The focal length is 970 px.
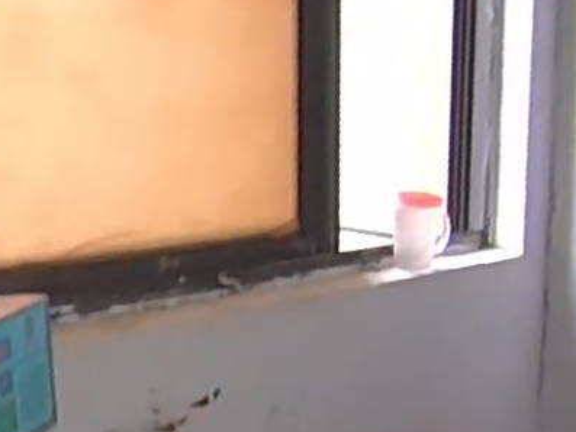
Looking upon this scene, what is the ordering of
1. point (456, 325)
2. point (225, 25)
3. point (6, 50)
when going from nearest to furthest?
point (6, 50) → point (225, 25) → point (456, 325)

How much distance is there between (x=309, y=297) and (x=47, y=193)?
0.399 meters

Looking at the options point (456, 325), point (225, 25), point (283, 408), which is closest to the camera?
point (225, 25)

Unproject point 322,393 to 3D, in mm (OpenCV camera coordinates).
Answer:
(54, 278, 1509)

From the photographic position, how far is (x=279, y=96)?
136.1 cm

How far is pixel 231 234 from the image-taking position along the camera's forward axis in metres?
1.349

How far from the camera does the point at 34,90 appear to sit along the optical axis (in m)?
1.192

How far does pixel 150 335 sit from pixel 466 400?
2.218ft

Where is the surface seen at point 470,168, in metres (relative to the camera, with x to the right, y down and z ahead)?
(0.325, -0.083, 1.735)

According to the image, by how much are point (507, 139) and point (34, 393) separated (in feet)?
3.237

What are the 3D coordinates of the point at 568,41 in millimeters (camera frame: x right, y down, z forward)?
(477, -297, 1677)

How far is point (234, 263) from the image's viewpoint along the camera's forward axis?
1375 millimetres

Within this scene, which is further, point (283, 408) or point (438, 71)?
point (438, 71)

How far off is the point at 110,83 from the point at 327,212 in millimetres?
434

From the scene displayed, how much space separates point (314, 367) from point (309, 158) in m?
0.327

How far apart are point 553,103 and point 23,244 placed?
3.113 ft

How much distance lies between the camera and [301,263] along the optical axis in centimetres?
148.5

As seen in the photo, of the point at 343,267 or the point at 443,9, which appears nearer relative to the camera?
the point at 343,267

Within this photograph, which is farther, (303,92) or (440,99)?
(440,99)

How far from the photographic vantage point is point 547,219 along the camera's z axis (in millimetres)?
1675

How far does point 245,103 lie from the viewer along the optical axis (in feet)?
4.316

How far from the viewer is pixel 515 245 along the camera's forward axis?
66.11 inches

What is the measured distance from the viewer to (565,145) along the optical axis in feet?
5.571
